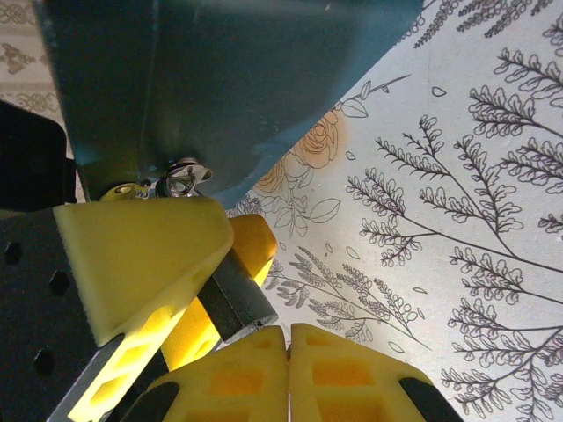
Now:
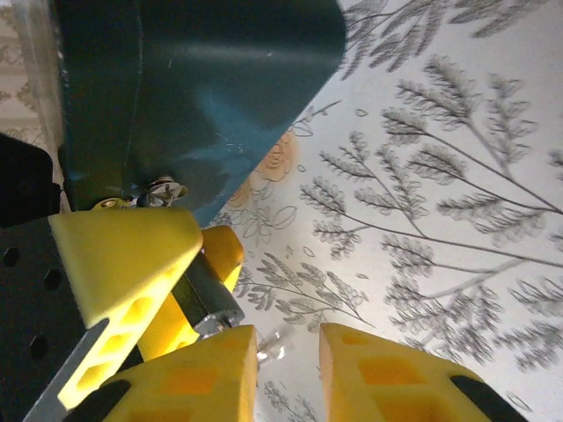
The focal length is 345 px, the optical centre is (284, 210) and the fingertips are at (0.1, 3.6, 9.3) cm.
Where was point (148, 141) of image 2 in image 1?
[168, 117]
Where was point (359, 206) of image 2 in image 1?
[423, 207]
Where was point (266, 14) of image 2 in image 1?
out of view
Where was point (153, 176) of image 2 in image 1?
[174, 157]
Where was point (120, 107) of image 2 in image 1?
[132, 74]
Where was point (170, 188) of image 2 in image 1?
[193, 171]
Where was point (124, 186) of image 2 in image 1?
[141, 169]
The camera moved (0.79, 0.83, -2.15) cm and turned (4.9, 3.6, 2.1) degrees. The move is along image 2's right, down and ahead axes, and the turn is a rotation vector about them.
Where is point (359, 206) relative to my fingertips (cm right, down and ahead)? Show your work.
Same point in image 1: (423, 207)
Lens distortion: small
Corrected for the turn = (423, 207) rotated by (-4.9, -3.6, -2.1) degrees = (399, 232)
Parallax in x = 399 − 359 = 40 px
Pixels from centre = 399 − 284 = 115 px
Depth = (focal length × move right − pixels from centre × move ahead) / parallax = (345 × 0.79 − 115 × (-2.15)) / 40 = (272.55 − (-247.25)) / 40 = 519.8 / 40 = 13.0 cm
Right of the camera = (x − centre x) × depth / focal length = (359 − 284) × 13.0 / 345 = 2.8 cm
Down from the camera = (y − centre y) × depth / focal length = (206 − 210) × 13.0 / 345 = -0.2 cm
Offset = (right, down, depth) − fingertips = (2.8, -0.2, 13.0) − (0.1, 3.6, 9.3) = (2.7, -3.8, 3.7) cm
Is that point where the fingertips would close? no
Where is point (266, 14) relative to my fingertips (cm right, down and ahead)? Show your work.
Same point in image 1: out of view, so can't triangulate
Depth by eye ≈ 8.5 cm
Right of the camera = (x − centre x) × depth / focal length = (266 − 284) × 8.5 / 345 = -0.4 cm
Down from the camera = (y − centre y) × depth / focal length = (14 − 210) × 8.5 / 345 = -4.8 cm
Offset = (right, down, depth) − fingertips = (-0.4, -4.8, 8.5) − (0.1, 3.6, 9.3) = (-0.5, -8.4, -0.8) cm
Is that point where the fingertips would close? no
